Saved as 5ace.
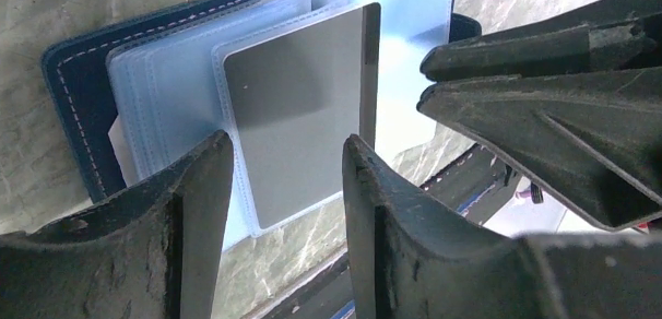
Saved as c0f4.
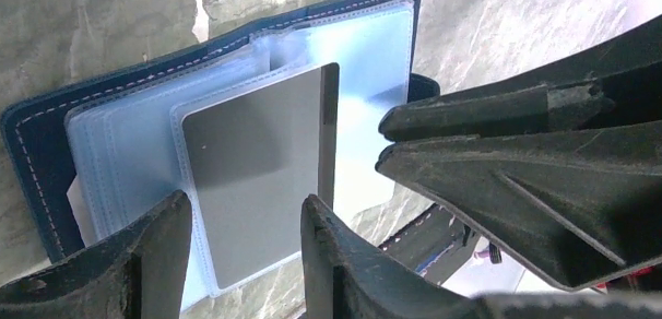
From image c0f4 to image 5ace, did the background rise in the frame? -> yes
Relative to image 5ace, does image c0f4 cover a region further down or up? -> up
